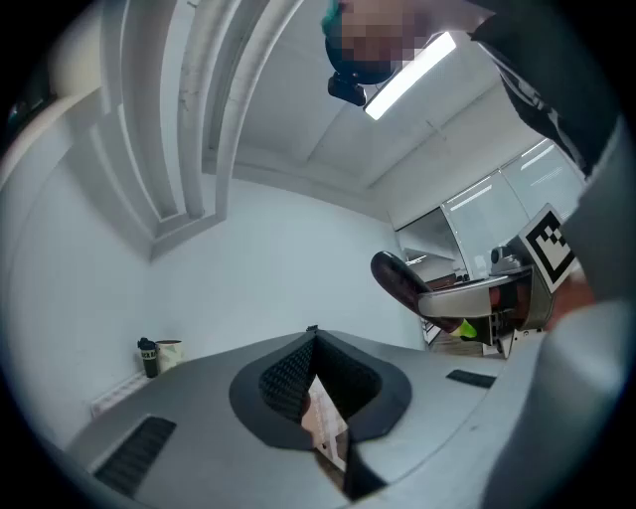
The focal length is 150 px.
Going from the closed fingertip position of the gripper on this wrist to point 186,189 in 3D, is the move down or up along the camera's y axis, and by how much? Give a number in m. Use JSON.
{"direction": "up", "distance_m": 0.484}

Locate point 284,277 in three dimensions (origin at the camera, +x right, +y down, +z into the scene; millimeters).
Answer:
(-285, 203, 1255)

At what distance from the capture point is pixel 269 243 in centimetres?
130.0

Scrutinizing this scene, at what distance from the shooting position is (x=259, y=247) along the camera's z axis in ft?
4.064

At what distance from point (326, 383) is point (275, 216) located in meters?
1.490

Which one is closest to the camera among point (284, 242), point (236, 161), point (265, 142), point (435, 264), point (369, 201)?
point (284, 242)

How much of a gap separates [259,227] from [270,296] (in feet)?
2.057

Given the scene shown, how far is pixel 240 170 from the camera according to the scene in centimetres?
157.3

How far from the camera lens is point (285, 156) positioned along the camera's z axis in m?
2.043

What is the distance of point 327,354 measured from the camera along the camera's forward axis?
0.284 feet

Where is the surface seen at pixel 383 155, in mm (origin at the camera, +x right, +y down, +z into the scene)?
(1139, -1730, 2236)

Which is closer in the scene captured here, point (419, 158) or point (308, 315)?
point (308, 315)

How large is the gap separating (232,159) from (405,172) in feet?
9.355

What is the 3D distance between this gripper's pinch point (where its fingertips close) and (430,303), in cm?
10.9

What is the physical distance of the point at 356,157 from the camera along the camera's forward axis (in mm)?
2264

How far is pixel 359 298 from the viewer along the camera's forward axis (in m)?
1.608

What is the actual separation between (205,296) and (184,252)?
0.376 m

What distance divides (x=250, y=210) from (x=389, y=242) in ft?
7.048

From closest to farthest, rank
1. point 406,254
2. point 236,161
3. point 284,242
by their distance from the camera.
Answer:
point 284,242 < point 236,161 < point 406,254

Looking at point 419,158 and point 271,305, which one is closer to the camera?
point 271,305

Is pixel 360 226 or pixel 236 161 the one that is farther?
pixel 360 226

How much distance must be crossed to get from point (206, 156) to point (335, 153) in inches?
73.48

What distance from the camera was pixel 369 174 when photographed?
265.0cm

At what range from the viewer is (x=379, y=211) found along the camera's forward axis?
2.868 metres

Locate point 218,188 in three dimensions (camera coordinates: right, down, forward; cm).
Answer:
(-66.5, -43.9, 84.7)

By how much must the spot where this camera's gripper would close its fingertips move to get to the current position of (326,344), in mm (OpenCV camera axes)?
(-3, 5, -21)

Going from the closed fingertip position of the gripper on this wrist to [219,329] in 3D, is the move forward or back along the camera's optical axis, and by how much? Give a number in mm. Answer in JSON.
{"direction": "forward", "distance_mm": 751}
